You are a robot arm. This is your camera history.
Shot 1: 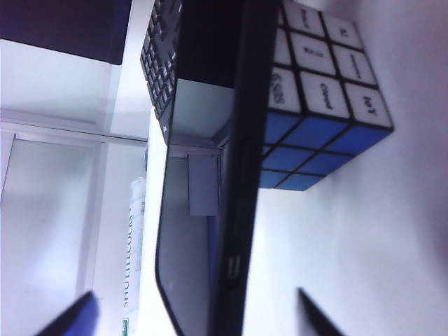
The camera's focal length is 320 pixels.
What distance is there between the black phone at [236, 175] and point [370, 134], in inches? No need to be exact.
3
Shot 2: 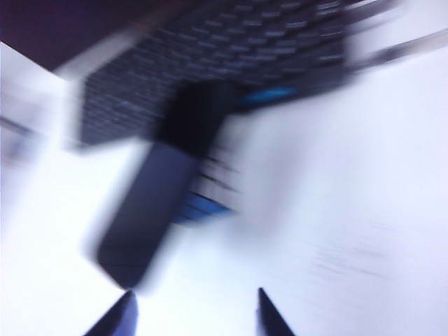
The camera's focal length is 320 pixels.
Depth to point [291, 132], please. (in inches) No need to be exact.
11
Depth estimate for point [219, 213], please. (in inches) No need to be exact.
11
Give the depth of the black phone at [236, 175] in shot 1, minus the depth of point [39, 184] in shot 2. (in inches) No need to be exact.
-21
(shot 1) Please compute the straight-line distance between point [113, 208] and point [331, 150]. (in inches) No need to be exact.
30
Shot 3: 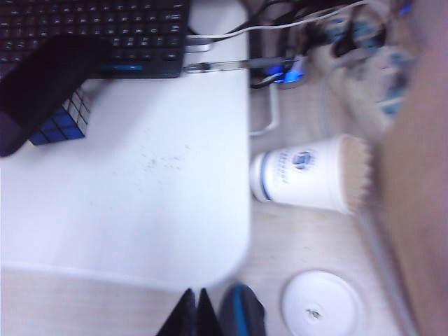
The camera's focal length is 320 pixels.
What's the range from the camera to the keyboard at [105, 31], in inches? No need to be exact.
16
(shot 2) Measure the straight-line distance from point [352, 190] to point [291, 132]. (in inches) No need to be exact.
3
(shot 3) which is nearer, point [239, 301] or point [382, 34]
point [239, 301]
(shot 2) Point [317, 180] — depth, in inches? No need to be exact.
9
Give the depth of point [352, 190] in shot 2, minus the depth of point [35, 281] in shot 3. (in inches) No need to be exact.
-4
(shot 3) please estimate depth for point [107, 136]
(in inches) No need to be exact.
14
